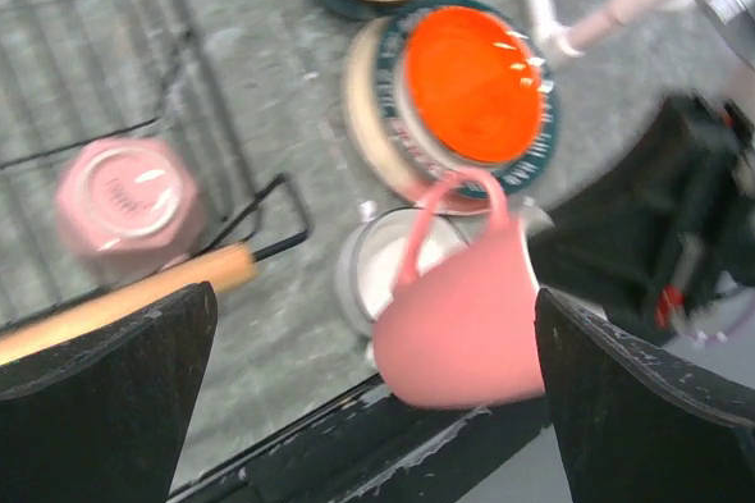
the dish rack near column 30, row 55 depth along approach from the fingertips (m) = 0.264
end effector to the pink mug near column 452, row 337 axial (m) = 0.045
the dish rack L-R distance from jaws (m; positive means left) = 0.259
